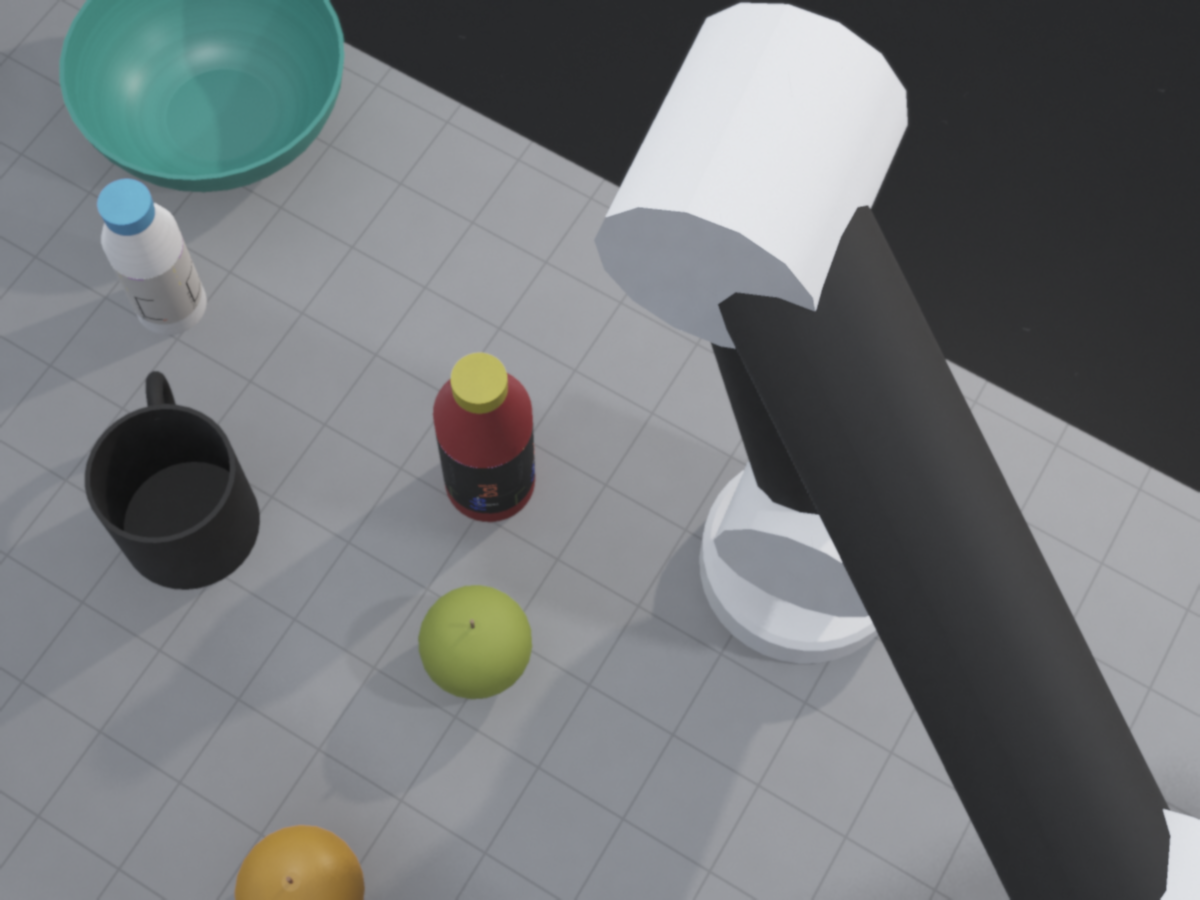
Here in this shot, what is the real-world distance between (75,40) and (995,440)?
63.8 cm

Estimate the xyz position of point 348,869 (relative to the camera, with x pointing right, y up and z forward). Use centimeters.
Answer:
(-13.3, -22.2, 88.9)

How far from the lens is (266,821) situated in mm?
947

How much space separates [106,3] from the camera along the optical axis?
1.095 m

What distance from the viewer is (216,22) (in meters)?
1.135

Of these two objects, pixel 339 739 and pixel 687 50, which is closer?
pixel 339 739

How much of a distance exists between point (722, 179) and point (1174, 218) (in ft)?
5.258

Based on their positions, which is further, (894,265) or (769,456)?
(769,456)

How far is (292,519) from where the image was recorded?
101.8cm

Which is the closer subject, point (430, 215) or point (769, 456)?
point (769, 456)

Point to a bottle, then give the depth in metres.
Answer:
(150, 259), 0.982 metres

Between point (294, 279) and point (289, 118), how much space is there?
0.390ft

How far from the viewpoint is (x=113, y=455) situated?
3.171 ft

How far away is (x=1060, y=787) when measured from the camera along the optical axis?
0.631 m

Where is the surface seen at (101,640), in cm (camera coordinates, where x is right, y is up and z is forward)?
(-29.3, -11.2, 98.6)

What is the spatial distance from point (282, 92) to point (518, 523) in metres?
0.347

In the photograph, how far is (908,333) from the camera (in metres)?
0.641

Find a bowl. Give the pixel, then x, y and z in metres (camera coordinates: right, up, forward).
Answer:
[202, 85], at (-0.268, 0.246, 1.133)

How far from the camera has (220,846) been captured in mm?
941
